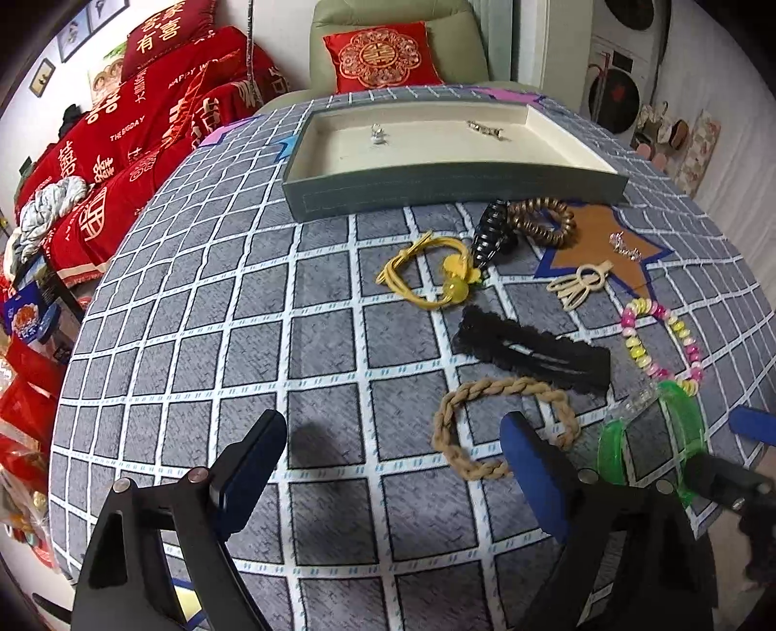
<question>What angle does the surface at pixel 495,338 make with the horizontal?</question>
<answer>~11°</answer>
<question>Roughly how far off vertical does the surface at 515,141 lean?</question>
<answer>~89°</answer>
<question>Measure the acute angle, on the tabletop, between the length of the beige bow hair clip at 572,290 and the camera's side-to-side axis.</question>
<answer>~22°</answer>
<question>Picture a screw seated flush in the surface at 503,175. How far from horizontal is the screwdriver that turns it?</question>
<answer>~3°</answer>
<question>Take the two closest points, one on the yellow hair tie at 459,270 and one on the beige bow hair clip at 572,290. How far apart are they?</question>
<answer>~4.2 cm</answer>
